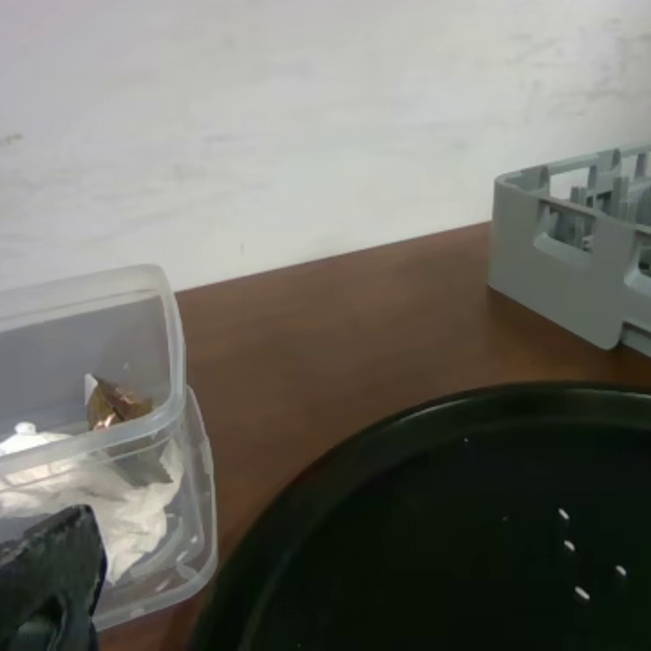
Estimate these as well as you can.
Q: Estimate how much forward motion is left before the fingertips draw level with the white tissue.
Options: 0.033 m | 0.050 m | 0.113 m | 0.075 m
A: 0.113 m
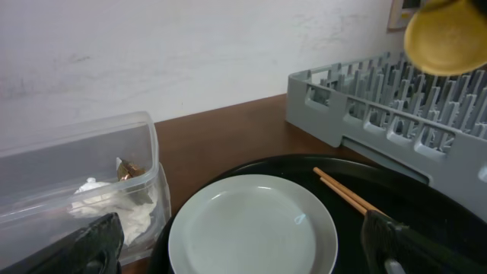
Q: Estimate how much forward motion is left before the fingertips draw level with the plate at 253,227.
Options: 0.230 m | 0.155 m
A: 0.155 m
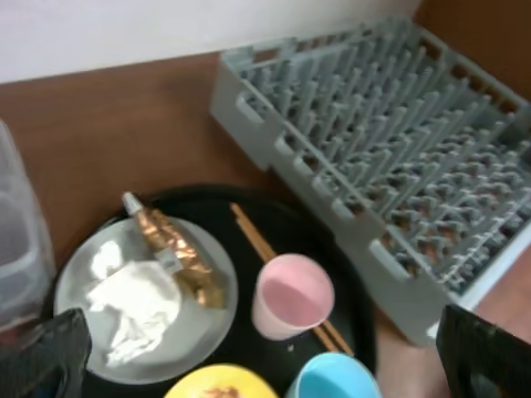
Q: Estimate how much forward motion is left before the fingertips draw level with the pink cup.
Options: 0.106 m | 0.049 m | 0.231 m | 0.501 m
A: 0.231 m
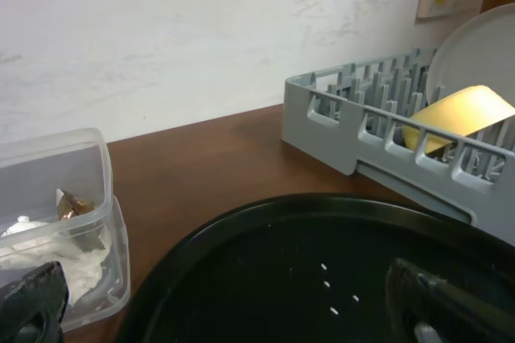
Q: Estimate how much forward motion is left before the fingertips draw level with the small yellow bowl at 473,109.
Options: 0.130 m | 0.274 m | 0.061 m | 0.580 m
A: 0.274 m
